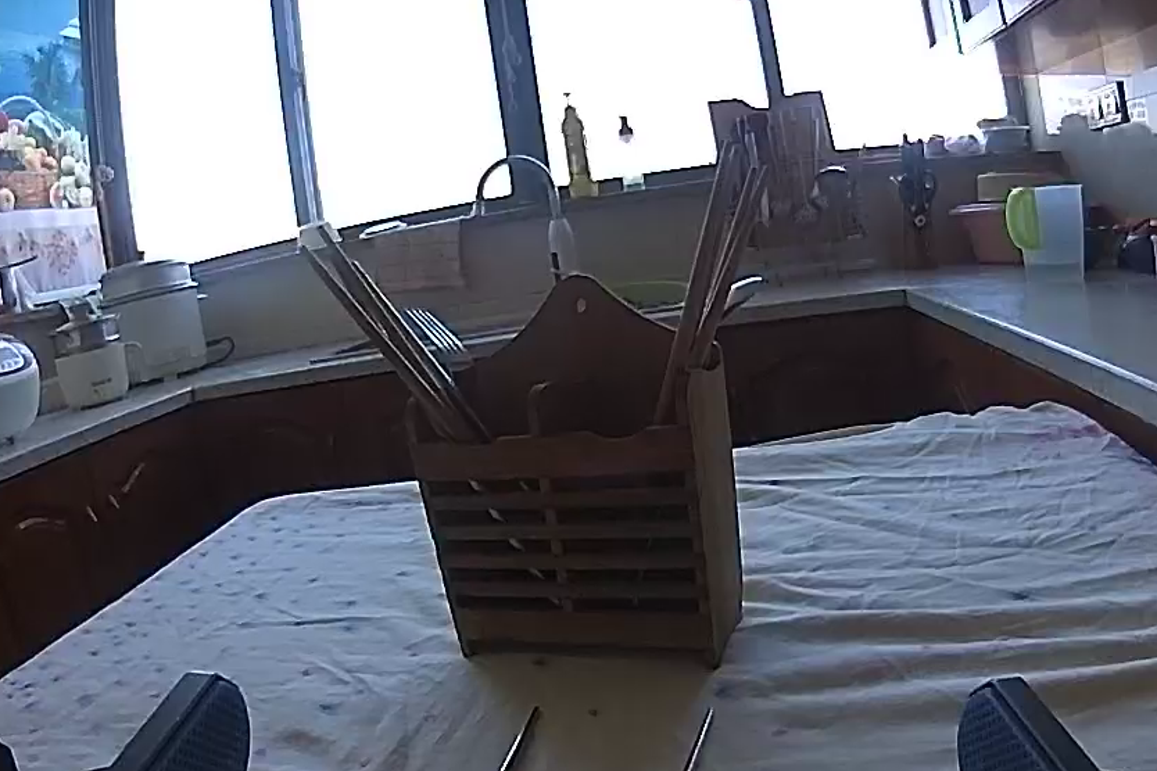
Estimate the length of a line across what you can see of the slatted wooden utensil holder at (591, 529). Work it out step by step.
Physical size: about 19.0 cm
Opposite edges: (557, 284), (588, 650)
Size in pixels = sqrt((588 - 557)^2 + (650 - 284)^2) = 367 px
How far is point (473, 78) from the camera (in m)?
2.17
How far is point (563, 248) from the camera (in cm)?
190.0
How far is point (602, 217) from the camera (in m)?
2.00
